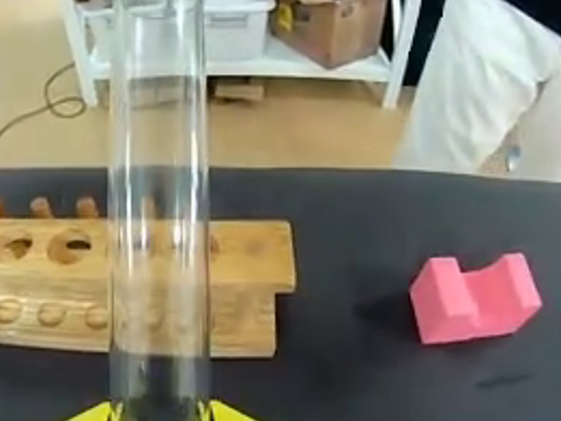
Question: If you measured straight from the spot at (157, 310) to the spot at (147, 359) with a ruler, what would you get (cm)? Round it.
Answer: roughly 1 cm

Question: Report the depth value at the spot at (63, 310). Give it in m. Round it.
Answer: Looks like 0.25 m.

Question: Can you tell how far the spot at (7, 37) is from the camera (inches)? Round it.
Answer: Approximately 76 in.

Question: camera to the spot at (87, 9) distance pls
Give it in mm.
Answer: About 1263 mm.

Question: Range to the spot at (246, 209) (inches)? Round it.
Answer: It's about 13 in away.

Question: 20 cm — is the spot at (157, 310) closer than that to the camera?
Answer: Yep

